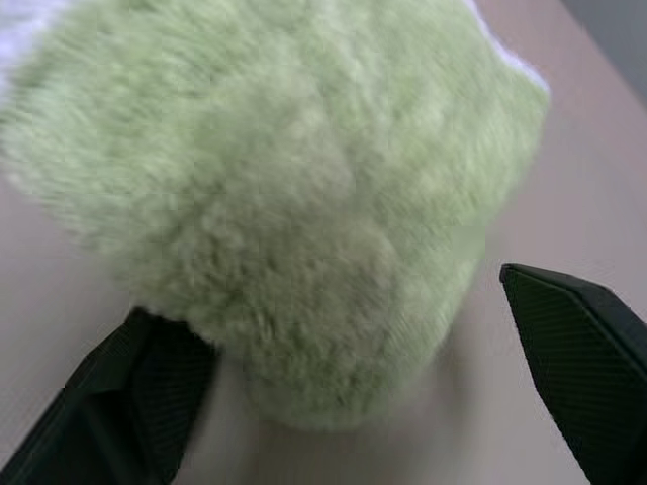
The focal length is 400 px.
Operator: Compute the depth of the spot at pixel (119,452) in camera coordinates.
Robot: approx. 2.4 in
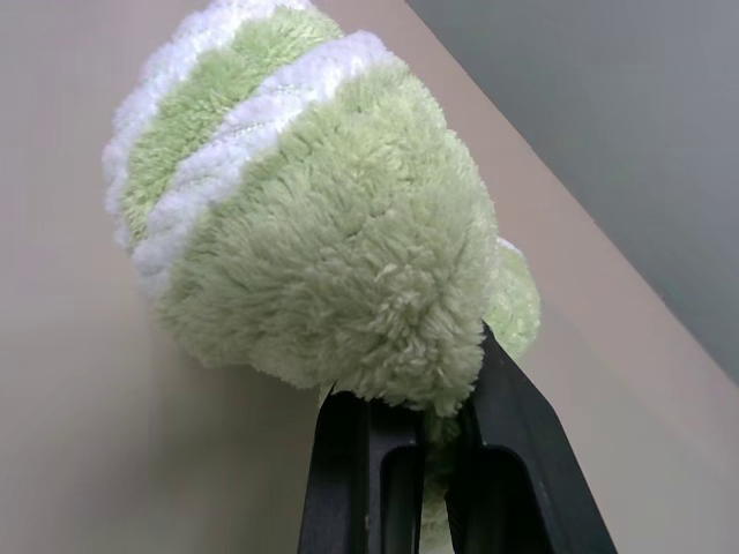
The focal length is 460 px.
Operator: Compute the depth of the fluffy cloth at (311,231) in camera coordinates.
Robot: approx. 2.3 in
